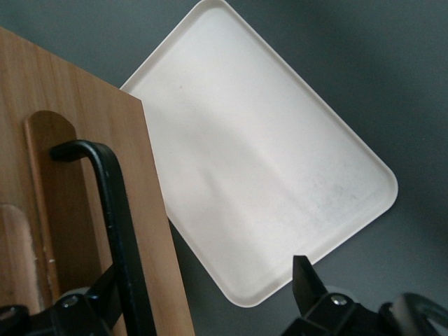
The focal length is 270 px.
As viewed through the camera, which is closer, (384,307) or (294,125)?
(384,307)

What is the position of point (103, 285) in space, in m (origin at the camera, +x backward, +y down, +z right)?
(-0.110, 0.048, -0.051)

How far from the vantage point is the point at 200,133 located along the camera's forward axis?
39.9 cm

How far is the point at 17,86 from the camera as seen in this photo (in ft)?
0.468

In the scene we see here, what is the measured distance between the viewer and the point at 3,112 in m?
0.132

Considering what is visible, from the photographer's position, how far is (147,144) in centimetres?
24.8

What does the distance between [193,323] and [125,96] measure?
34.0cm

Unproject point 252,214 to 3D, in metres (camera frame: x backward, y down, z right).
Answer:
(-0.375, 0.064, 0.035)

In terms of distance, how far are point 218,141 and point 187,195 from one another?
93mm

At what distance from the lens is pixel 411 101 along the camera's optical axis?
319 mm

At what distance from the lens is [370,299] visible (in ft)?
1.089

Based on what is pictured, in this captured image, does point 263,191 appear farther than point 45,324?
Yes

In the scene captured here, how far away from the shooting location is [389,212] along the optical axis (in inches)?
12.85

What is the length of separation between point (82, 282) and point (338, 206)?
298mm

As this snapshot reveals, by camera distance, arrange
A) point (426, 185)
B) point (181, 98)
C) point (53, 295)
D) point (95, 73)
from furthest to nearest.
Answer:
point (95, 73)
point (181, 98)
point (426, 185)
point (53, 295)

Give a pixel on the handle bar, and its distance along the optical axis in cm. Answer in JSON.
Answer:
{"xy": [119, 231], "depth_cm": 11.8}

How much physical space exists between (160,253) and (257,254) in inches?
7.58

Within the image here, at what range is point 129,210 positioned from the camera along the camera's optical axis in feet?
0.418
